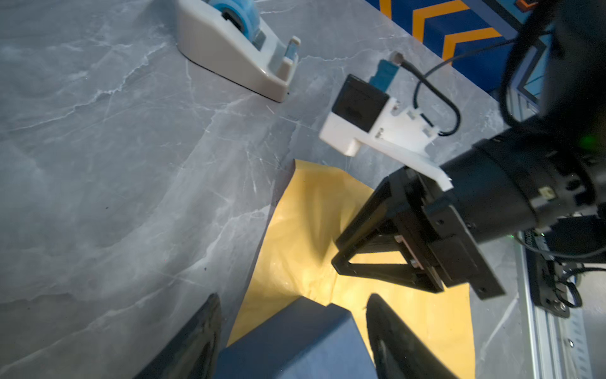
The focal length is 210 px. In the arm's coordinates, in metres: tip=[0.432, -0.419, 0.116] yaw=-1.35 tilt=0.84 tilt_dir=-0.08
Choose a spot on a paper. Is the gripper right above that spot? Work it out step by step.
Paper: at (325, 196)
Spot straight below the gripper: (256, 287)
Gap right in the image ≈ 0.069 m
Gap up in the image ≈ 0.082 m
Image right, in the arm's axes = (cos(yaw), sin(yaw)) = (cos(-1.35), sin(-1.35)) = (0.219, -0.976)
Image up, in the arm's axes = (-sin(yaw), cos(yaw)) = (0.976, 0.219)
Move = gap right × image right + gap up × image up = 0.069 × (0.219, -0.976) + 0.082 × (0.976, 0.219) = (0.095, -0.049) m
New position = tip + move = (0.432, -0.419) + (0.095, -0.049) = (0.527, -0.468) m
Length of the move = √(0.095² + (-0.049)²) = 0.107 m
Lined up (within 0.02 m)? 0.107 ≥ 0.02, so no
